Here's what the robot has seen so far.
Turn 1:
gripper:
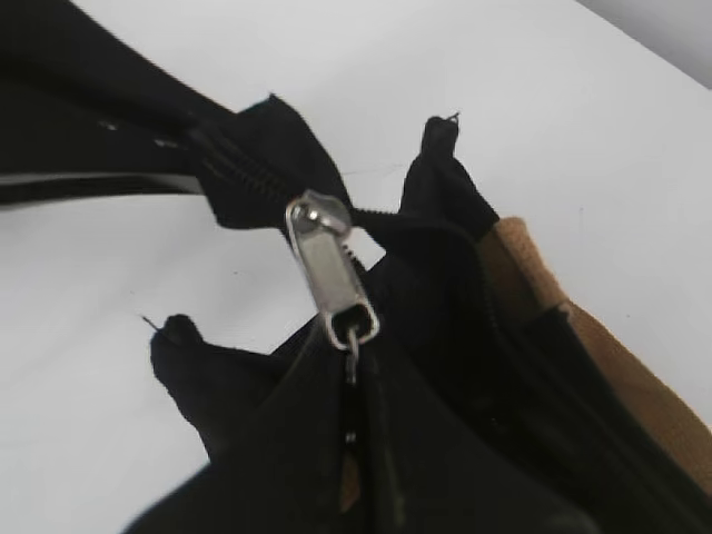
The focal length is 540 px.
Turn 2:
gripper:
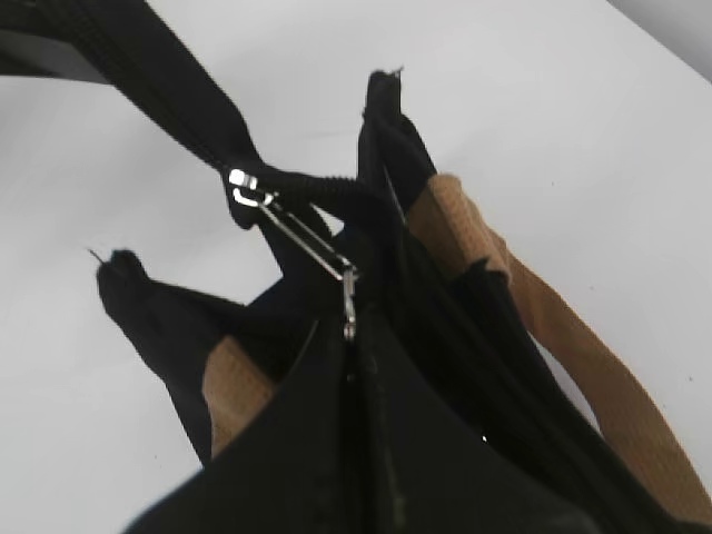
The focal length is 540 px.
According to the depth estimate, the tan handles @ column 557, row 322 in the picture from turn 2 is 27 centimeters from the camera.
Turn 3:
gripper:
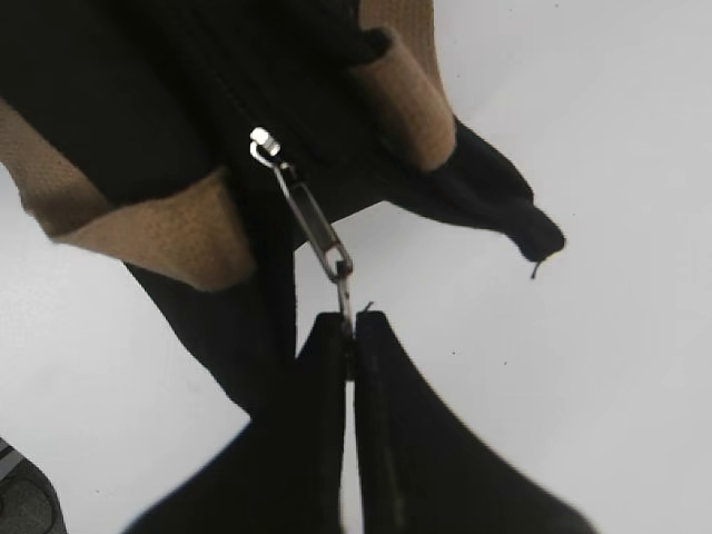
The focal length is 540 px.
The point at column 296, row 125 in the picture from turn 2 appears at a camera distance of 36 centimeters.
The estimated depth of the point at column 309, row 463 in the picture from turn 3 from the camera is 7 centimeters.
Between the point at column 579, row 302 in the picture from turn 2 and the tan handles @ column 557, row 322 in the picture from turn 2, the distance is 7 centimeters.
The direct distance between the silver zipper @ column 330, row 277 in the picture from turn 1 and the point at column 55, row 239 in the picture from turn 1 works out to 27 centimeters.
